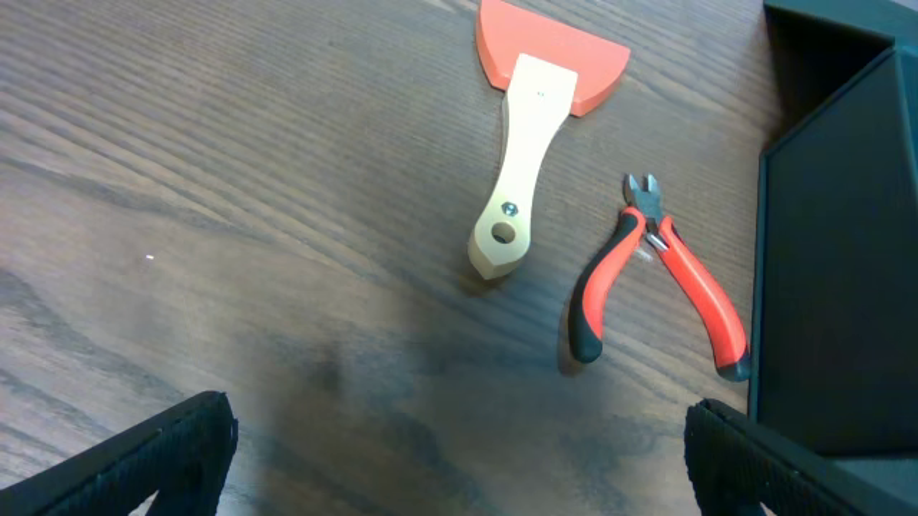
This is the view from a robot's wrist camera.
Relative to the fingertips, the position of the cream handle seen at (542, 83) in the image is higher.
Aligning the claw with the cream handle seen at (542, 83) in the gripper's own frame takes 4.2 cm right and 4.8 cm up.
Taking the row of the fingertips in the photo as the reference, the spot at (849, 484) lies below it.
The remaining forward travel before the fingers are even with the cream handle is 18.7 cm.
